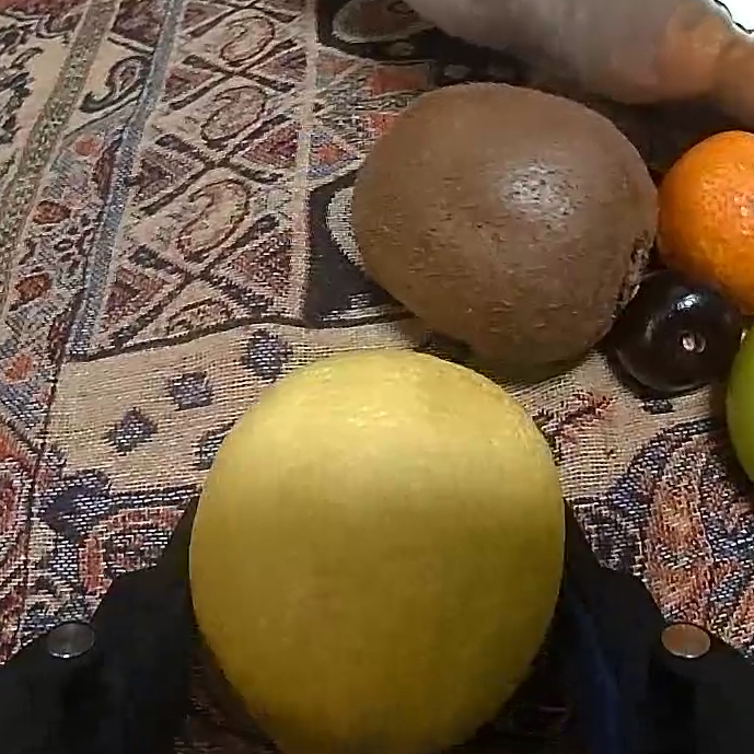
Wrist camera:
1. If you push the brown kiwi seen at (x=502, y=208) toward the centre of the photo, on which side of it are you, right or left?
Right.
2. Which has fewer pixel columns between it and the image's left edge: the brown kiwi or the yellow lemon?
The yellow lemon.
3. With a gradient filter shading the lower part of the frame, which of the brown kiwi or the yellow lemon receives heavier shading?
The yellow lemon.
